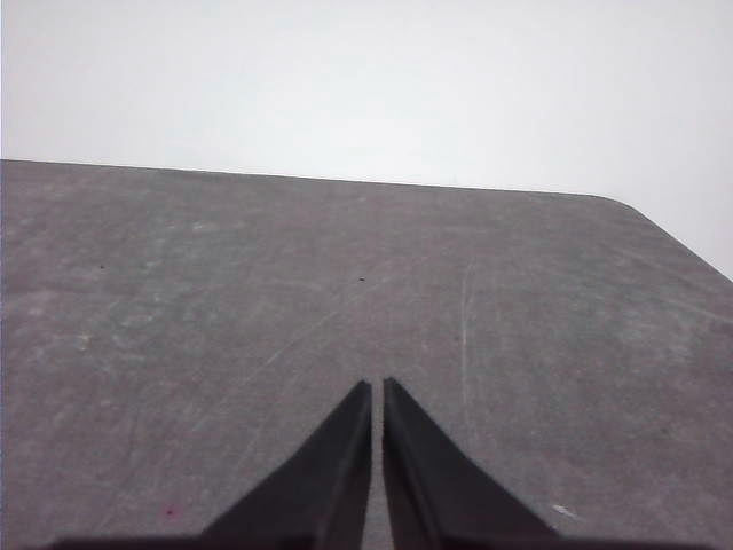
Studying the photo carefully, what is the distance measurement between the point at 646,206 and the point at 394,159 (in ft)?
1.212

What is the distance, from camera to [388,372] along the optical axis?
354 millimetres

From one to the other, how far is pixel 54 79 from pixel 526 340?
64.7 cm

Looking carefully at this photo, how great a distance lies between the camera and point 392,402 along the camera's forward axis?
11.2 cm

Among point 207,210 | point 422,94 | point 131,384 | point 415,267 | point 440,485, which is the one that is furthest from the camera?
point 422,94

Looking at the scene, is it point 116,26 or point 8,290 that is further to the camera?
point 116,26

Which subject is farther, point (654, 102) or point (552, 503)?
point (654, 102)

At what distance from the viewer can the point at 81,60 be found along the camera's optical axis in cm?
64.1

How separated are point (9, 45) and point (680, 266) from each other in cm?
82.3

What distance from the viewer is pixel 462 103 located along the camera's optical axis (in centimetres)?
67.6

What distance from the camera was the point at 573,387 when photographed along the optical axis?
0.355 m

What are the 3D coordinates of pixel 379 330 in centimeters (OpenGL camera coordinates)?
(0.2, -4.4, -40.0)

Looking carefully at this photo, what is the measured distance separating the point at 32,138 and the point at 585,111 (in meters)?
0.728

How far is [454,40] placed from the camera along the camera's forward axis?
0.640 meters

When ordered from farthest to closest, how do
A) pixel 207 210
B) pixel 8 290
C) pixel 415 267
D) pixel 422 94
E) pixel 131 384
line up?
1. pixel 422 94
2. pixel 207 210
3. pixel 415 267
4. pixel 8 290
5. pixel 131 384

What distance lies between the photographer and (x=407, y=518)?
87 millimetres

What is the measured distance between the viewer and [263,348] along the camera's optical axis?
0.368 m

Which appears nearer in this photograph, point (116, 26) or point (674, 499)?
point (674, 499)

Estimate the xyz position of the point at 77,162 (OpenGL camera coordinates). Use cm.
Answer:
(-40.2, 15.0, -70.1)

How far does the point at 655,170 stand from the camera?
72.1cm

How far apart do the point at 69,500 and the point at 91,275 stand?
0.783 feet

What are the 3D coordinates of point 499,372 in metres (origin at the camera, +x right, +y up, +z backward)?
(0.087, -0.070, -0.364)

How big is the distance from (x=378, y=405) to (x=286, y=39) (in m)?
0.618
